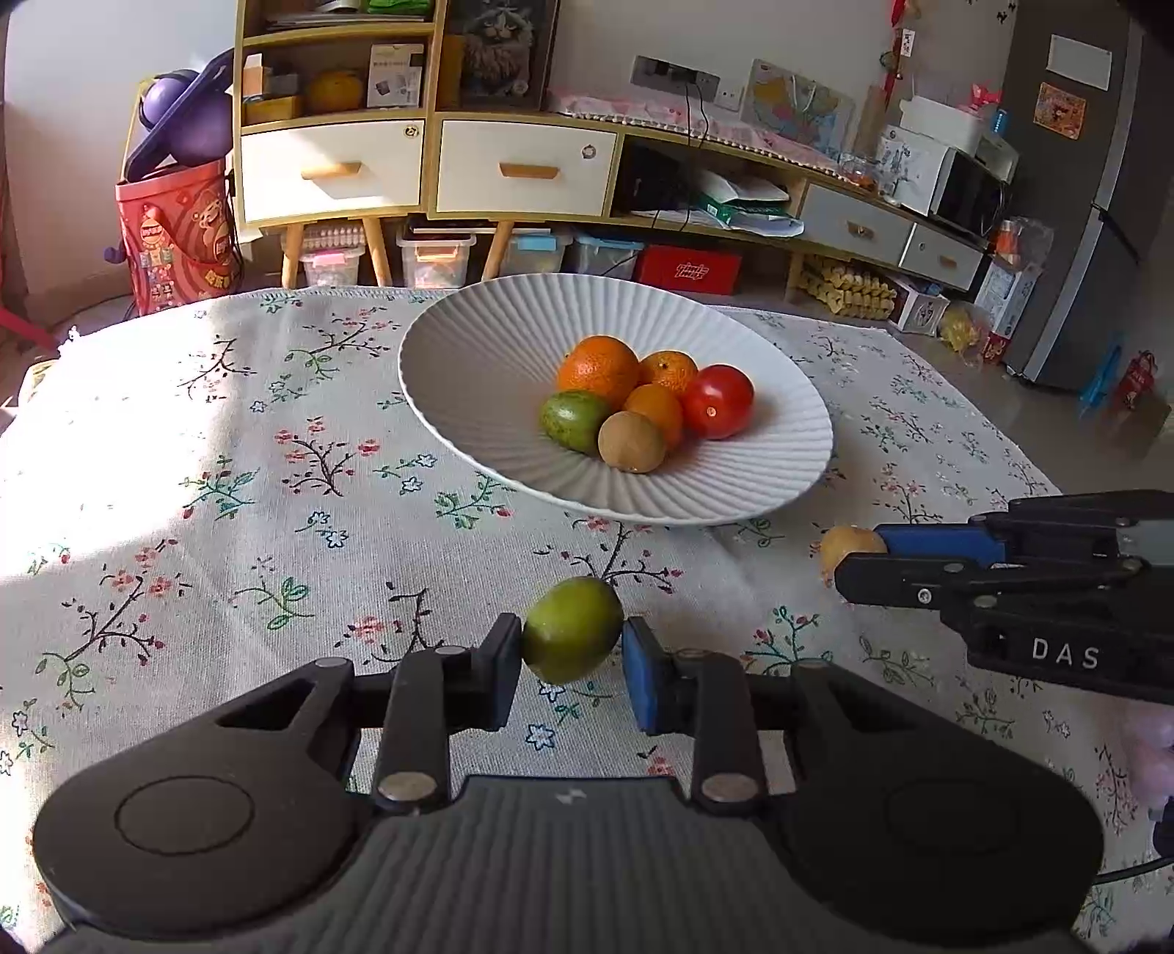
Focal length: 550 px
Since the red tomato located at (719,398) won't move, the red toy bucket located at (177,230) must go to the right in the image to meet it.
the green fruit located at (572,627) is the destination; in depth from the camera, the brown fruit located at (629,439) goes closer
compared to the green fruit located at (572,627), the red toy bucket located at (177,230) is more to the left in this shot.
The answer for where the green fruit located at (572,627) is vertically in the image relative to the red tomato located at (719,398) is down.
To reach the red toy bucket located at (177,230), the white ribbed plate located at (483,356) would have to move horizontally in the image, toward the left.
